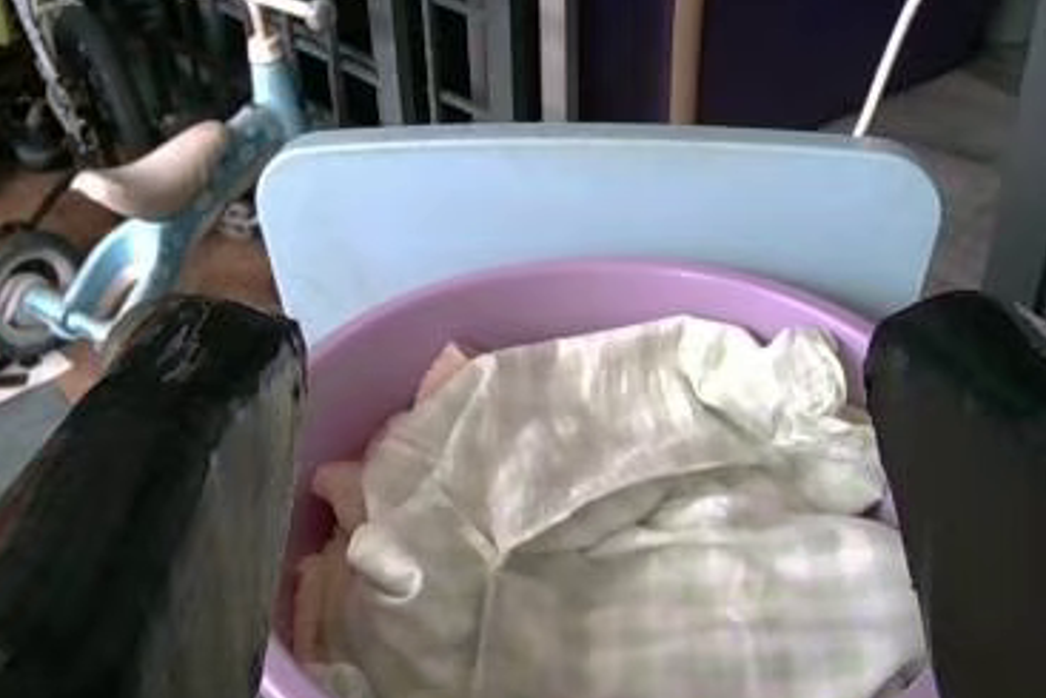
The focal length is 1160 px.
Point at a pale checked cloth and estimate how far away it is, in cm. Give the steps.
Location: (631, 554)
Opposite edges: (293, 616), (872, 515)
Size in the image = √((872 - 293)² + (616 - 515)²) = 588 px
Real size ≈ 25.6 cm
Depth = focal length · real size / size in the image = 1160 · 25.6 / 588 = 50.5 cm
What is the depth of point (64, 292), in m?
1.567
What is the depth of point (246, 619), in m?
0.085
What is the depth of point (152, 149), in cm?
162.3
